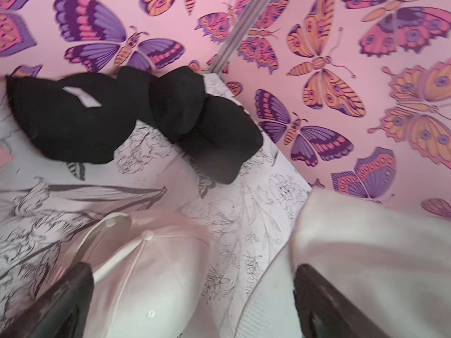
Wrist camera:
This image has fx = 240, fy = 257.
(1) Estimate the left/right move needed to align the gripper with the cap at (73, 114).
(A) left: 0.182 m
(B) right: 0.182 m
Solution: (A) left: 0.182 m
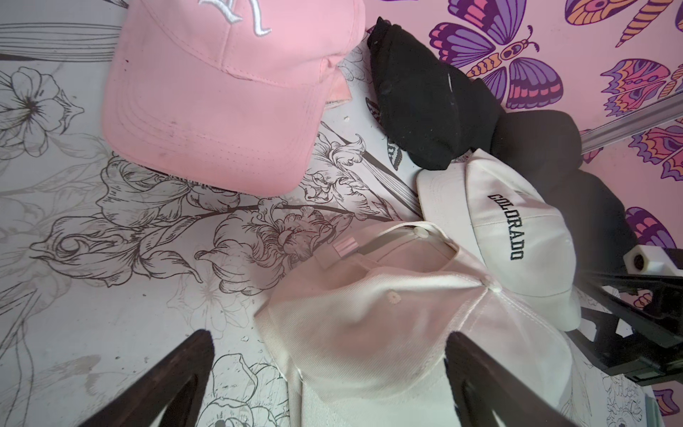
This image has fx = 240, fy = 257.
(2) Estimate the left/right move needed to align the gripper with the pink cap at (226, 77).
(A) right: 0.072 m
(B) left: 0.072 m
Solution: (B) left: 0.072 m
